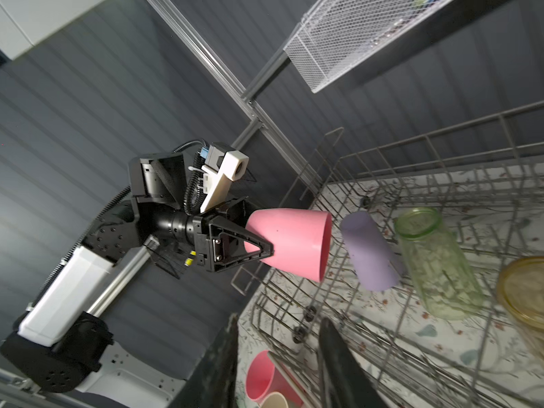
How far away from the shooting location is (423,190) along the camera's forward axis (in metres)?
0.558

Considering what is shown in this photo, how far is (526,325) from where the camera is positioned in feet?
0.577

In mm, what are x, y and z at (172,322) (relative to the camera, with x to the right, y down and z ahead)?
(-336, 374, 796)

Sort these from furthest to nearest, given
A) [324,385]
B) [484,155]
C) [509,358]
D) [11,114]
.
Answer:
[11,114]
[484,155]
[509,358]
[324,385]

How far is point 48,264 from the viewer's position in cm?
65.7

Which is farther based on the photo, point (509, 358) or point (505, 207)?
point (505, 207)

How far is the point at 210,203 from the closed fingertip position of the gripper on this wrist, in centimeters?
23.4

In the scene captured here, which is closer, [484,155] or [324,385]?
[324,385]

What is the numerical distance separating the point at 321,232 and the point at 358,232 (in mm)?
177

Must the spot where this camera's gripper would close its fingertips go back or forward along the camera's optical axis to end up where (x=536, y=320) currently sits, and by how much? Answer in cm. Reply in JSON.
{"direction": "forward", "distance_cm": 7.7}

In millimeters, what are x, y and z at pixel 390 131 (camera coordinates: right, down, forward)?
(321, -182, 602)

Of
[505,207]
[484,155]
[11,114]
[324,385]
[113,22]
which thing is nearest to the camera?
[324,385]

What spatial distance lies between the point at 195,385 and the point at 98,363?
504mm

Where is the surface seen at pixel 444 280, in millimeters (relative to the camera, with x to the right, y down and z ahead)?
(232, 95, 299)

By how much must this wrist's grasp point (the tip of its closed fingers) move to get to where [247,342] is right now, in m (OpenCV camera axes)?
(-0.075, 0.337, 0.599)

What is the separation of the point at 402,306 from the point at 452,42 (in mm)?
451

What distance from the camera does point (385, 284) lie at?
41.1cm

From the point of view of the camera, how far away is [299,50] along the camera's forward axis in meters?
0.441

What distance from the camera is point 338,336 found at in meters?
0.082

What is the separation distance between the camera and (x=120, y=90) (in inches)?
28.51

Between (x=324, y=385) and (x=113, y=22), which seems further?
(x=113, y=22)

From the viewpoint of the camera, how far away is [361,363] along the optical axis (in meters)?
0.069

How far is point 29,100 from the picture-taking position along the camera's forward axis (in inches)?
25.02

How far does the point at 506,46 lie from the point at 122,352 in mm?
847

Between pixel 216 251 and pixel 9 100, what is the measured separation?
2.541ft

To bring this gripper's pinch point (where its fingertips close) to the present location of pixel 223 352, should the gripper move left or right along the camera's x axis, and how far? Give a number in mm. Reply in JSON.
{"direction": "left", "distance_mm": 20}

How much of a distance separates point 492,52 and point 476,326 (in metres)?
0.409
